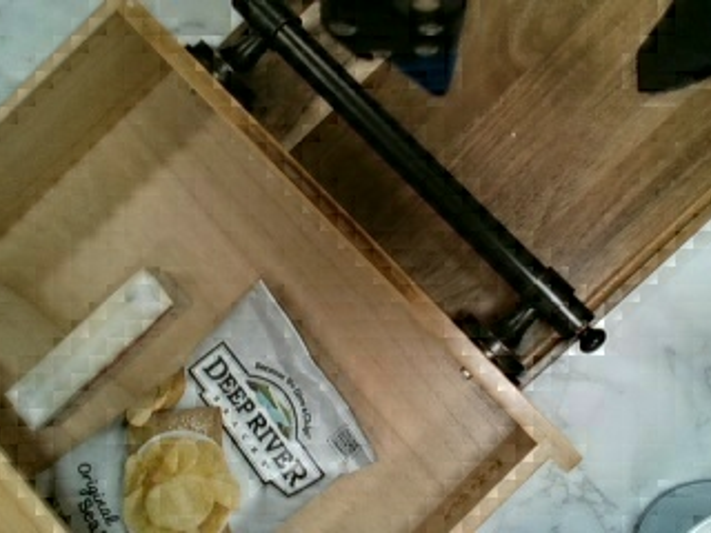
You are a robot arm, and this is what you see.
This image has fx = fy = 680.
In camera coordinates, the black bar handle at (418, 178) has a depth of 38.3 centimetres.
In camera coordinates, the dark walnut cutting board at (618, 167) has a depth of 43.2 centimetres.
In camera coordinates, the shallow light-wood drawer at (207, 289) has a depth of 45.6 centimetres.
In camera coordinates, the spot at pixel (294, 343) has a depth of 42.7 centimetres.
In camera coordinates, the spot at pixel (49, 41) has a depth of 52.2 centimetres.
